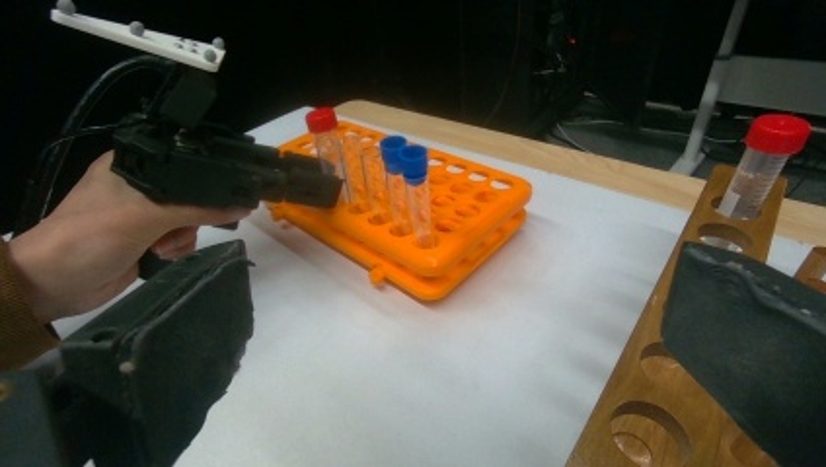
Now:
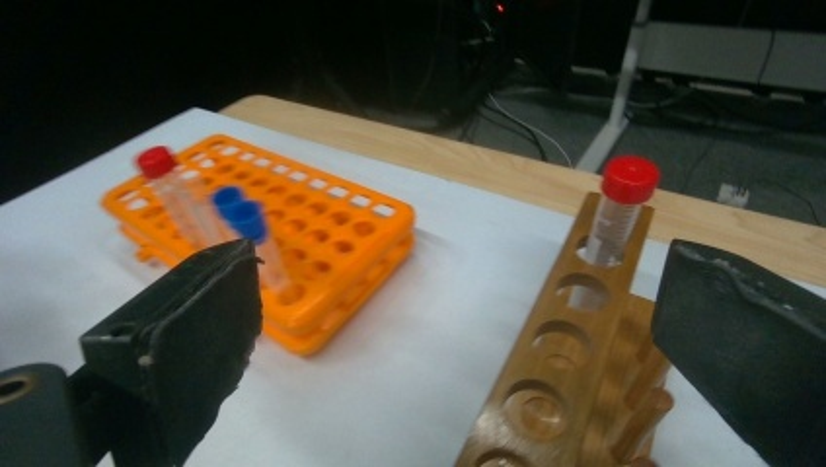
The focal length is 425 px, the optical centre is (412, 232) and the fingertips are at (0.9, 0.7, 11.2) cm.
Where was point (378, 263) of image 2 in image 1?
[496, 230]
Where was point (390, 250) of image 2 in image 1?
[506, 220]
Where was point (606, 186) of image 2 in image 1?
[753, 138]
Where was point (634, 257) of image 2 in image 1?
[772, 217]
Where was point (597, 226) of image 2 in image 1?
[736, 182]
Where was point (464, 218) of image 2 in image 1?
[568, 205]
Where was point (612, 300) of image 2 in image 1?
[754, 244]
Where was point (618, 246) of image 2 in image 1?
[758, 200]
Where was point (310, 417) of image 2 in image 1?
[437, 353]
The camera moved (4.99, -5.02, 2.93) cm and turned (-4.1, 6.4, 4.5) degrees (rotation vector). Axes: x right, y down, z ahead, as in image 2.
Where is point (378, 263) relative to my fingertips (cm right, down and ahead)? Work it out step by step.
Same point in image 1: (496, 230)
Lens distortion: small
With the camera's turn undone = (496, 230) rotated by (4.1, -6.4, -4.5) degrees = (446, 195)
Disparity in x = 446 - 378 = 68 px
Pixels from centre = 446 - 412 = 34 px
Depth = (focal length * move right - pixels from centre * move ahead) / disparity = (425 * 4.99 - 34 * 2.93) / 68 = (2120.75 - 99.62) / 68 = 2021.13 / 68 = 29.7 cm
Right of the camera = (x - centre x) * depth / focal length = (378 - 412) * 29.7 / 425 = -2.4 cm
Down from the camera = (y - centre y) * depth / focal length = (263 - 232) * 29.7 / 425 = 2.2 cm
Offset = (right, down, depth) - fingertips = (-2.4, 2.2, 29.7) - (0.9, 0.7, 11.2) = (-3.3, 1.5, 18.5) cm
Would closing now pinch that exact spot? no
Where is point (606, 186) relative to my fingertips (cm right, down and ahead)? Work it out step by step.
Same point in image 1: (753, 138)
Lens distortion: small
With the camera's turn undone = (753, 138) rotated by (4.1, -6.4, -4.5) degrees = (678, 91)
Disparity in y = 91 - 186 = -95 px
Pixels from centre = 91 - 232 = -141 px
Depth = (focal length * move down - pixels from centre * move ahead) / disparity = (425 * (-5.02) - (-141) * 2.93) / (-95) = (-2133.5 - (-413.13)) / (-95) = -1720.37 / (-95) = 18.1 cm
Right of the camera = (x - centre x) * depth / focal length = (606 - 412) * 18.1 / 425 = 8.3 cm
Down from the camera = (y - centre y) * depth / focal length = (186 - 232) * 18.1 / 425 = -2.0 cm
Offset = (right, down, depth) - fingertips = (8.3, -2.0, 18.1) - (0.9, 0.7, 11.2) = (7.4, -2.7, 6.9) cm
Would closing now pinch that exact spot? no
